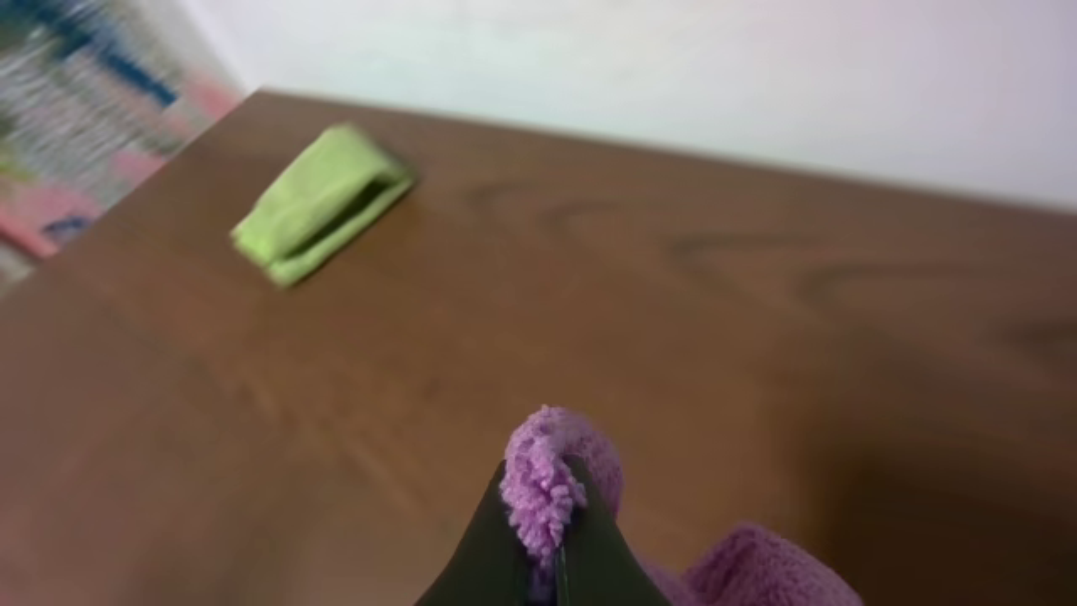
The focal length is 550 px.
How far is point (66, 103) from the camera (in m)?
0.758
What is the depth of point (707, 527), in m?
0.279
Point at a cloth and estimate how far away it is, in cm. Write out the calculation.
Position in the image: (342, 184)
Endpoints: (261, 264), (378, 148)
Span in pixels = √((378 − 261)² + (264 − 148)²) = 165 px
Actual span ≈ 15.6 cm
Distance from the camera = focal length × actual span ÷ span in pixels = 550 × 15.6 ÷ 165 = 52.0 cm
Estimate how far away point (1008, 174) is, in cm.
34.6
